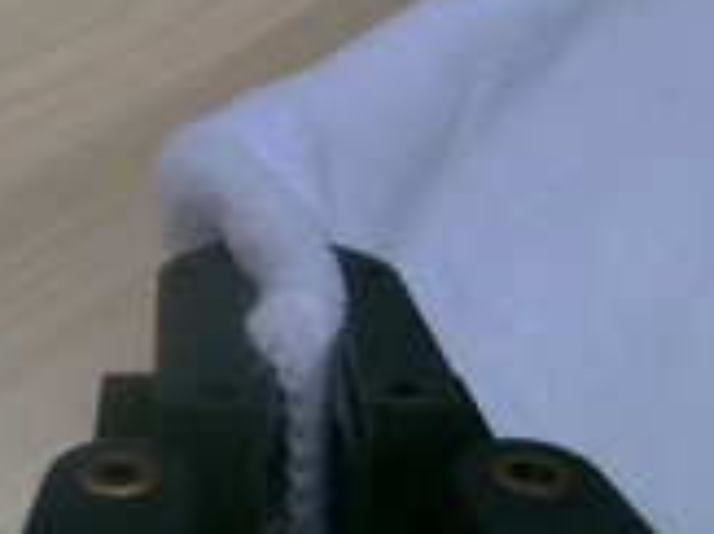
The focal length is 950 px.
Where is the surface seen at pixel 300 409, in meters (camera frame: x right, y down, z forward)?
(-0.006, 0.014, 0.092)

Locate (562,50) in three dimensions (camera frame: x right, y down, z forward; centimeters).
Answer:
(4.3, -4.7, 21.9)

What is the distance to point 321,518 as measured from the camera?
91 millimetres

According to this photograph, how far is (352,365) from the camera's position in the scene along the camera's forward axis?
0.09 m

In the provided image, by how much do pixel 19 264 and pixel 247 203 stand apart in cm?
13.6

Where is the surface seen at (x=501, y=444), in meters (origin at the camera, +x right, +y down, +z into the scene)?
(0.011, 0.014, 0.078)

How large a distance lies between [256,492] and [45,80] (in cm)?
21.7

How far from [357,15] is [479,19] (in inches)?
5.89

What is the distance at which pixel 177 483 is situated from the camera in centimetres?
6.9

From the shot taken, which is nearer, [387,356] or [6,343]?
[387,356]

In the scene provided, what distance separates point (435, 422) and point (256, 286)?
3.1 centimetres

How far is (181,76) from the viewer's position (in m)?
0.29

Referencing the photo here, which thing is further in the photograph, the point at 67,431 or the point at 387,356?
the point at 67,431

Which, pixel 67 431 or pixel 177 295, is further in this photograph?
pixel 67 431

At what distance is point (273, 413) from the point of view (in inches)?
3.50

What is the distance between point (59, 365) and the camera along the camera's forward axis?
0.21 metres

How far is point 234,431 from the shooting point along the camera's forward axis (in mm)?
78

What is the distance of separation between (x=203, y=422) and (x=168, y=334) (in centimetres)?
1.3

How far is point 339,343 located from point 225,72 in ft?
0.72

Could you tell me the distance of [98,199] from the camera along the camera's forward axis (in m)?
0.25

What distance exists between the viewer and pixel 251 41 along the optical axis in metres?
0.31
